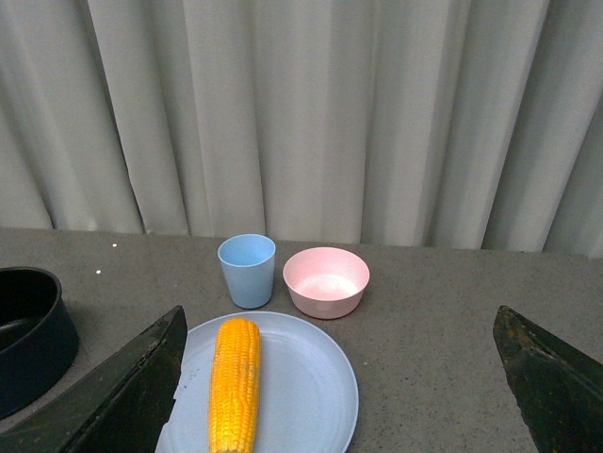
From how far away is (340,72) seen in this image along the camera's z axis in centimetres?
52.3

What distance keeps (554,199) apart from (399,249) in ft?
0.843

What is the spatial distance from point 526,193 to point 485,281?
0.548 feet

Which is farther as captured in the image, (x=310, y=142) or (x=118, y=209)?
(x=118, y=209)

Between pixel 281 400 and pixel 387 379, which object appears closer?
pixel 281 400

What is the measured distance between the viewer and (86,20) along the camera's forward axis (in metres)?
0.525

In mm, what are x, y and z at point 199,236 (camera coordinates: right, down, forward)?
(-193, 10, 704)

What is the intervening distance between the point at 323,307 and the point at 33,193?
59.3 centimetres

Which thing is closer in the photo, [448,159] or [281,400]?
[281,400]

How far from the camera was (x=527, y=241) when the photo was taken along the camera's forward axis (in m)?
0.648

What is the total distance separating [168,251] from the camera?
2.136 feet

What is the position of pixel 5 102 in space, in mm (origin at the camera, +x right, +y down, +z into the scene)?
(-480, -208, 601)

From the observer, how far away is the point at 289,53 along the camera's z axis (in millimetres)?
519

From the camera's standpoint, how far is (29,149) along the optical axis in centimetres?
65.6

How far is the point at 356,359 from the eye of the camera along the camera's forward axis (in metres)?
0.450

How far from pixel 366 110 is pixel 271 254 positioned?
26.4 centimetres

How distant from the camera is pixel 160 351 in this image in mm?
83
